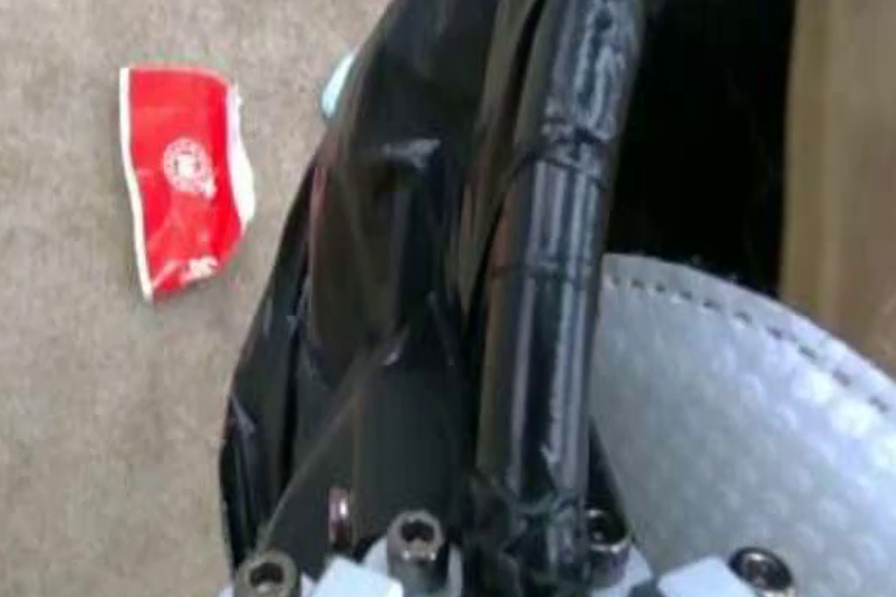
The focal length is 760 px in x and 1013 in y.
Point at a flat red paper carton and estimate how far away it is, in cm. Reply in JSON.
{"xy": [183, 178], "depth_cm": 63.4}
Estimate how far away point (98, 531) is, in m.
0.538
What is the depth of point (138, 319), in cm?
60.4
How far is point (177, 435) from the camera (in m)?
0.596
